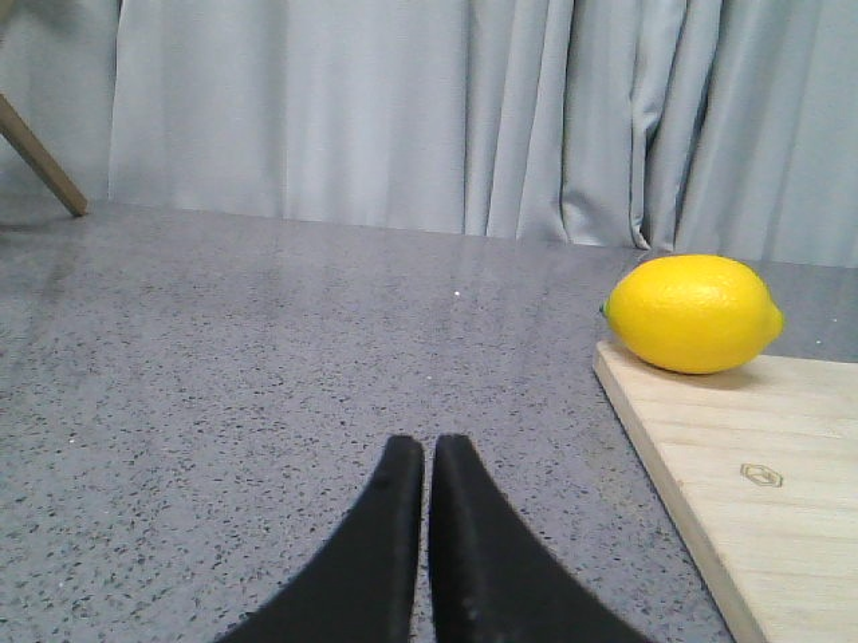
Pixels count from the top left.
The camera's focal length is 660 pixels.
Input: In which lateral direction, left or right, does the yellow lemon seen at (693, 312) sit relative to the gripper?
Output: For the yellow lemon seen at (693, 312), it's right.
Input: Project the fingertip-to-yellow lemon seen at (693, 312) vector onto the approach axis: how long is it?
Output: Looks like 0.215 meters.
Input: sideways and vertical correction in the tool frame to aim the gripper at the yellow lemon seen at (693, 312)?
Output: Move the gripper 0.138 meters to the right and 0.056 meters down.
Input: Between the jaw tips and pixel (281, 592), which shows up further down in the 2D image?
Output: In the 2D image, pixel (281, 592) appears further down.
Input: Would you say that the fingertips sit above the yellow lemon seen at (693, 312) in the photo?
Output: No.
